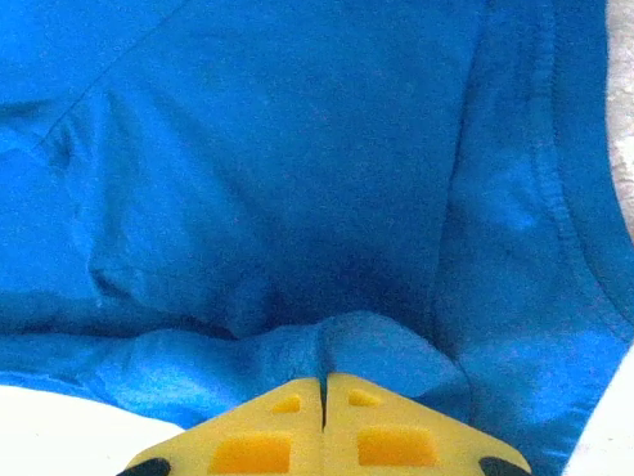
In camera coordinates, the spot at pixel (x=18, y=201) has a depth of 26.6 centimeters.
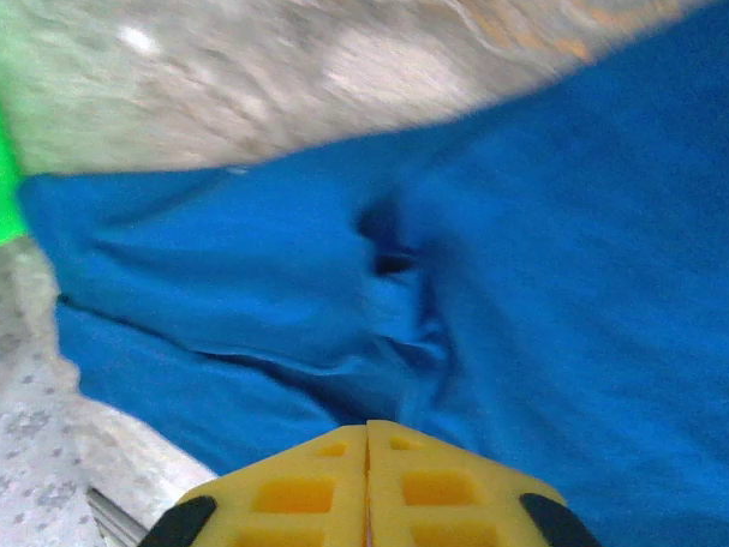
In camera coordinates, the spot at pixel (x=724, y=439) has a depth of 12.8 centimeters.
